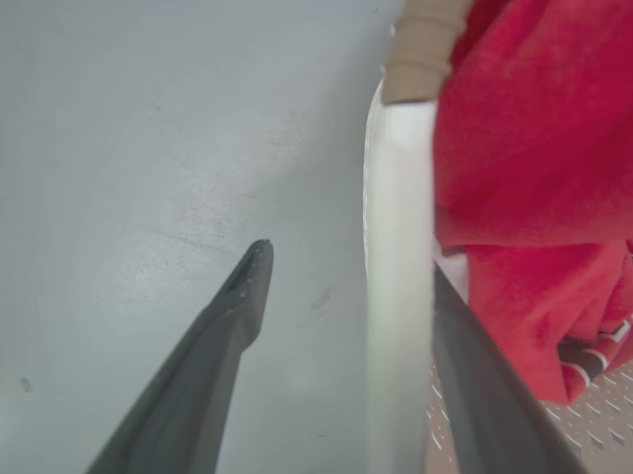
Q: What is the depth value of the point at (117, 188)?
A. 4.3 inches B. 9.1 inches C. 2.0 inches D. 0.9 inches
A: B
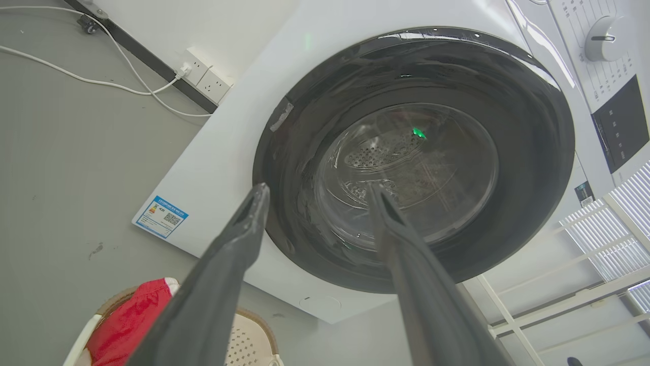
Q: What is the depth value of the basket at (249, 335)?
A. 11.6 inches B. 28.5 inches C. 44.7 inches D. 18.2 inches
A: D
